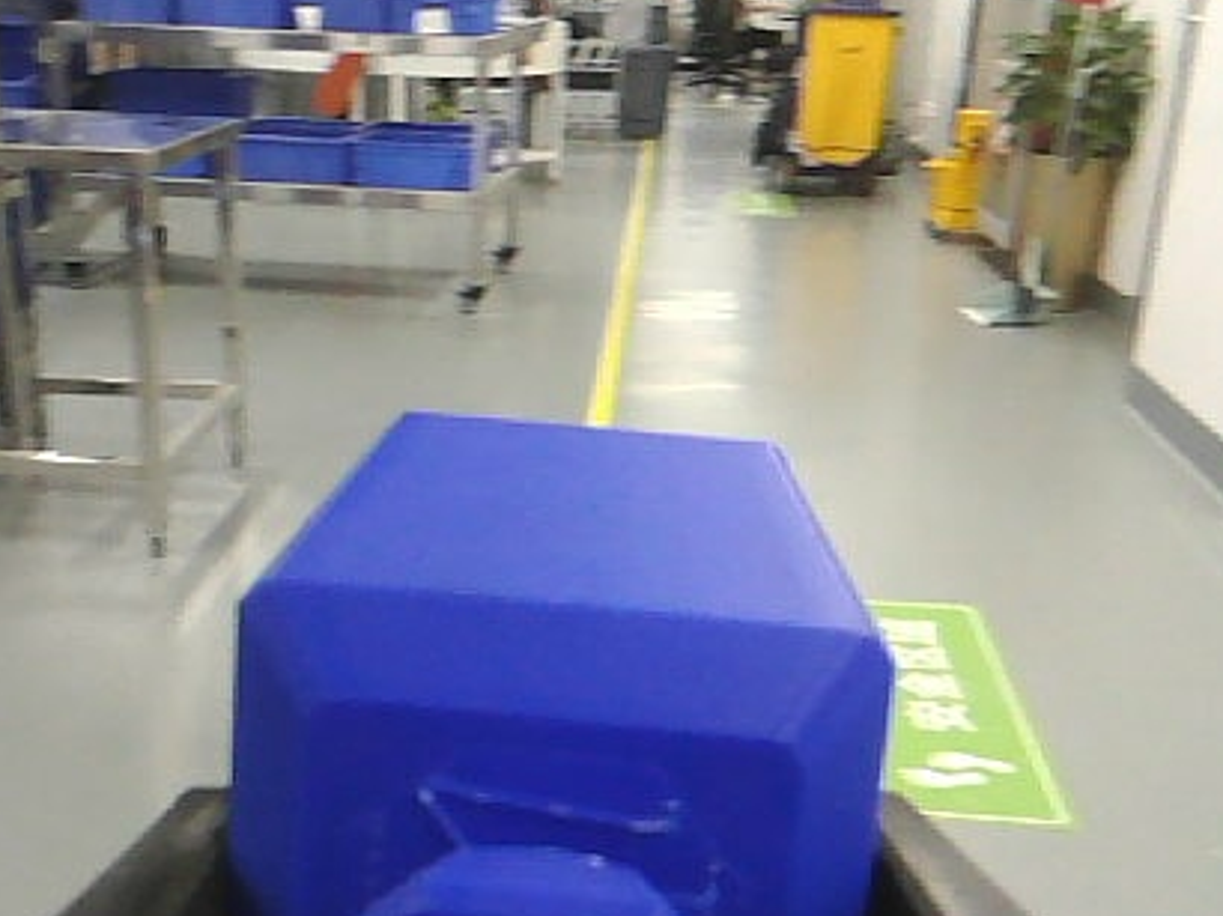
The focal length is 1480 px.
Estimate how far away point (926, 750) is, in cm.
226.4
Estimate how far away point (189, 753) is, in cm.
218.8
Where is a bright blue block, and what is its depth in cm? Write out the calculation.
Location: (565, 672)
Endpoints: (235, 794), (873, 851)
Apparent size = √((873 − 235)² + (851 − 794)²) = 641 px
True size ≈ 4.7 cm
Distance from the camera = focal length × true size / apparent size = 1480 × 4.7 / 641 = 10.9 cm
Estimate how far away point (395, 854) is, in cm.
10.5
